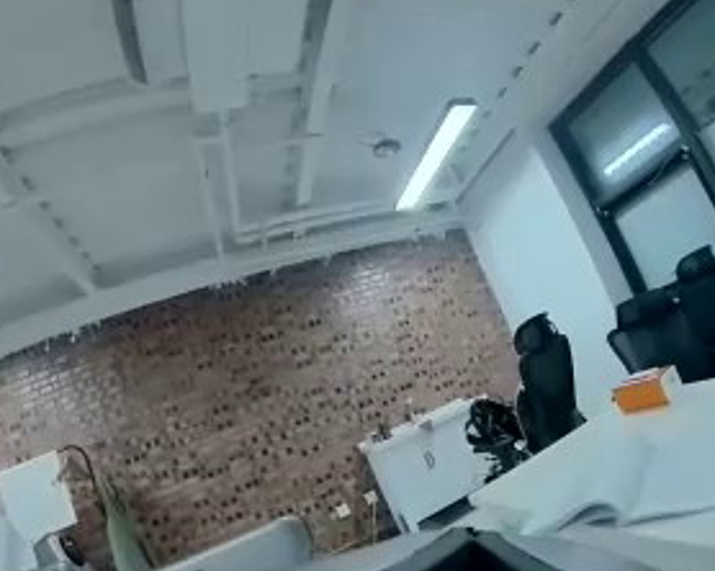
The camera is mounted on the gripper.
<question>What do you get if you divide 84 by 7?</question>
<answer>Dividing 84 by 7 gives 12.</answer>
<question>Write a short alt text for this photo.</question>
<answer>A tilted view of an office with a patterned wall, black chairs, white furniture and a lit ceiling light.</answer>
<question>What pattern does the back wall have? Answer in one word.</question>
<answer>Brick</answer>
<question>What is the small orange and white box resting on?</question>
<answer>On the white table</answer>
<question>Tell me: the surface at (189, 227) or the point at (646, 466), which is nearer the camera? Tell me briefly.</question>
<answer>The point at (646, 466), by the look of it.</answer>
<question>Could you check which is nearer to the camera, the surface at (507, 351) or the surface at (713, 196)? Tell me briefly.</question>
<answer>The surface at (713, 196), I think.</answer>
<question>From the point at (646, 466), how far is the surface at (291, 24), in metres? Answer in a sentence.</question>
<answer>That's roughly 1.88 m.</answer>
